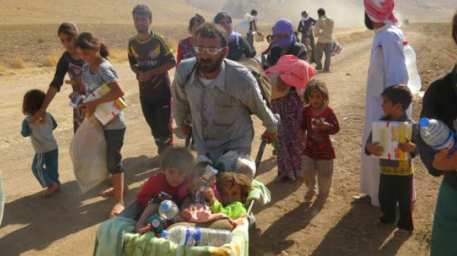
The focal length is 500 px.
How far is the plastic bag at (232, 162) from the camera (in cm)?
413.7
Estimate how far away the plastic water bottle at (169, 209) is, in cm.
344.4
